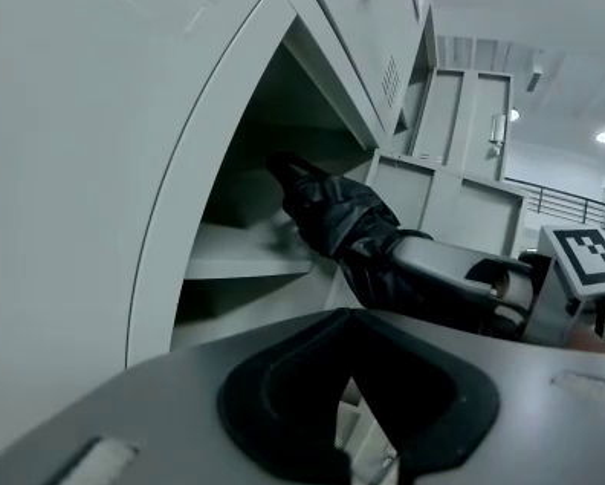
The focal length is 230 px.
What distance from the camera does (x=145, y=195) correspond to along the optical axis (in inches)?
4.16

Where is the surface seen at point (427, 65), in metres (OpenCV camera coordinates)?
(0.365, -0.536, 0.503)

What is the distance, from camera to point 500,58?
2076 millimetres

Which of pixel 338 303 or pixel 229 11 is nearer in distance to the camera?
pixel 229 11

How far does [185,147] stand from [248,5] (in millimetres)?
92

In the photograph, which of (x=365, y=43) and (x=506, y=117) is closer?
(x=365, y=43)

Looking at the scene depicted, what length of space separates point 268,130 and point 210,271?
1.221ft

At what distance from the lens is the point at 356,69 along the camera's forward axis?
199mm

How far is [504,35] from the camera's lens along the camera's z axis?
0.654 meters

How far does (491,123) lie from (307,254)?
0.587 meters

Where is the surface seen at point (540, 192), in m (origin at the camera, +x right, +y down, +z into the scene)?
(5.345, -0.942, 3.472)

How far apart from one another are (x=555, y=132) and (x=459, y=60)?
2.637 m

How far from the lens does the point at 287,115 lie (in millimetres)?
384

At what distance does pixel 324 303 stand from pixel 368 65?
346mm

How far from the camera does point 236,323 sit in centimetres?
47.6

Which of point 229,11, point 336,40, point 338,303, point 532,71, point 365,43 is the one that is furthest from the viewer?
point 532,71

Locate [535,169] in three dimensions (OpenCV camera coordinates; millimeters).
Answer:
(4978, -1410, 3251)

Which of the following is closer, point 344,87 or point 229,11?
point 229,11

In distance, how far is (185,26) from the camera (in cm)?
8.0

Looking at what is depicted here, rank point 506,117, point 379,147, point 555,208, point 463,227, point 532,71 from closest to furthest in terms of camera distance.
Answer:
point 463,227 < point 379,147 < point 506,117 < point 532,71 < point 555,208

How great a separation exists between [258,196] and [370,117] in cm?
27.9

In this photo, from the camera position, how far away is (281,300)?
418 mm

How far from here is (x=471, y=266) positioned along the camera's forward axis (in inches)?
5.08
